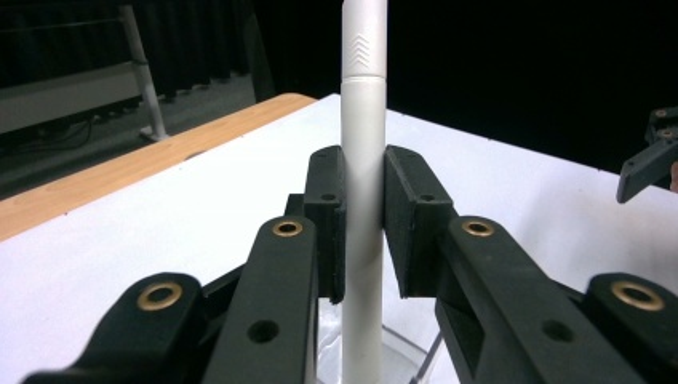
The z-distance from the camera to the white pen @ <363, 160> is 9 cm.
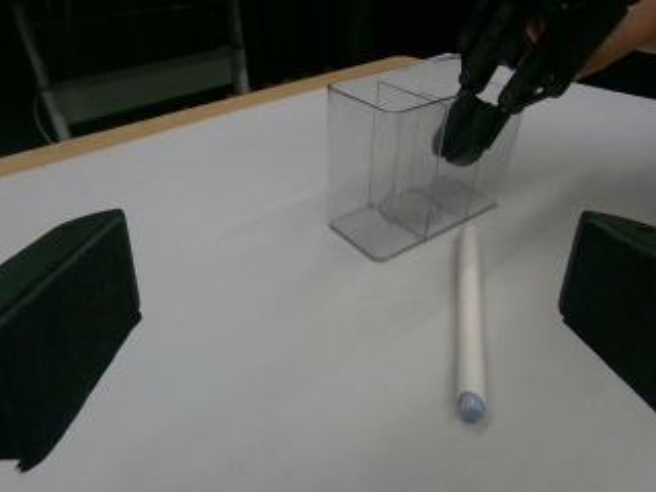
The z-distance from the camera to the container @ <394, 175> is 25 cm.
